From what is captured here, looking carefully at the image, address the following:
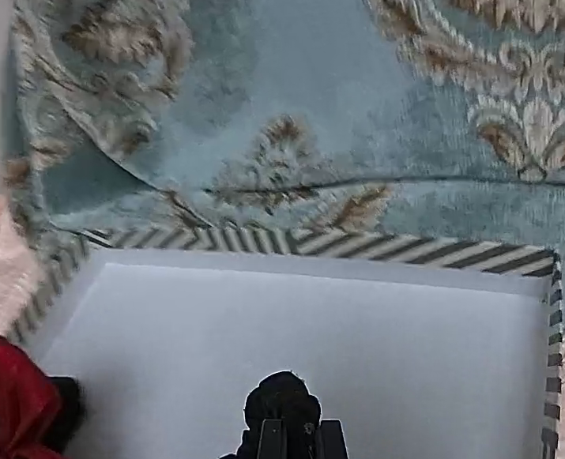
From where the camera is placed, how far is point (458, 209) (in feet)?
0.924

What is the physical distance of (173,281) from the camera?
1.092 ft

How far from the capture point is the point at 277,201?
33.3 cm

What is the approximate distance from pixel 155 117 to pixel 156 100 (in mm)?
15

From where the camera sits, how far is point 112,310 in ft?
1.096

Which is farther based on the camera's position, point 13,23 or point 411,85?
point 13,23

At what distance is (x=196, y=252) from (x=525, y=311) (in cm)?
21.0

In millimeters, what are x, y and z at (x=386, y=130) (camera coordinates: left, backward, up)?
(-65, -301, 64)

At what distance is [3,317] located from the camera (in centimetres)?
38.3

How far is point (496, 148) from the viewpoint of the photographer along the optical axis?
0.895 ft

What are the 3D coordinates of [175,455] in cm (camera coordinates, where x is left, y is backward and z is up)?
(5.7, -23.0, -11.6)

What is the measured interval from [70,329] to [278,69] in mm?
239

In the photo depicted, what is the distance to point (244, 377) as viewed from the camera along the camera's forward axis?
25.6 cm

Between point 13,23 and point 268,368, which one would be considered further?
point 13,23

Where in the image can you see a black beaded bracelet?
(282, 393)

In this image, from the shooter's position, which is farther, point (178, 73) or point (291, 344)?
point (178, 73)

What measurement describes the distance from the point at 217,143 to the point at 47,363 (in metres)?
0.209

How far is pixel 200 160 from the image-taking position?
1.259 ft
